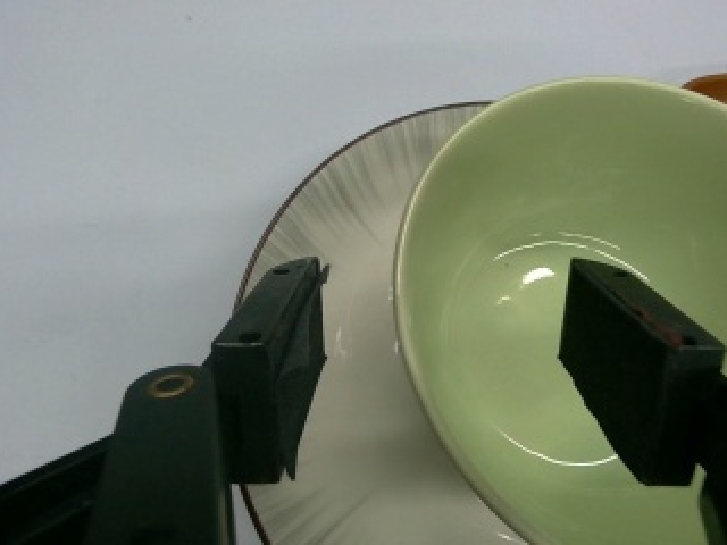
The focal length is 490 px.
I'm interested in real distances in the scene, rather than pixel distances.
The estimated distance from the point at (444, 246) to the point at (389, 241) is 4 cm.
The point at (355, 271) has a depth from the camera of 17 cm.
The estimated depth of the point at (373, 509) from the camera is 15 cm.
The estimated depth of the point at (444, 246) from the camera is 14 cm.
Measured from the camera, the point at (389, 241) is 18 cm away.
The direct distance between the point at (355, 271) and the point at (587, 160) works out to 8 cm.
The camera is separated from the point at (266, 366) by 7 cm.
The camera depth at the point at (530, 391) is 16 cm.
